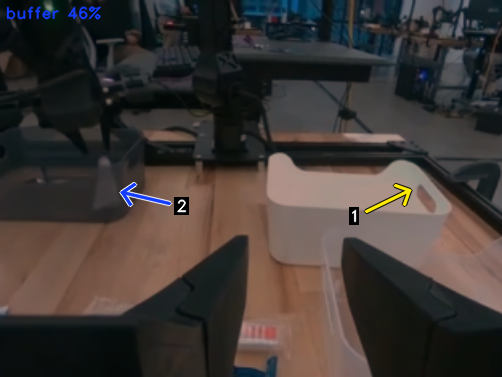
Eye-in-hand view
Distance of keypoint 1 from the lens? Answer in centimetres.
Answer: 43.0 cm
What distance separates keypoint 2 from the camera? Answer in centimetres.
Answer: 44.2 cm
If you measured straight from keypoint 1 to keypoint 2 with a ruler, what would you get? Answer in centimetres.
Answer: 36.8 cm
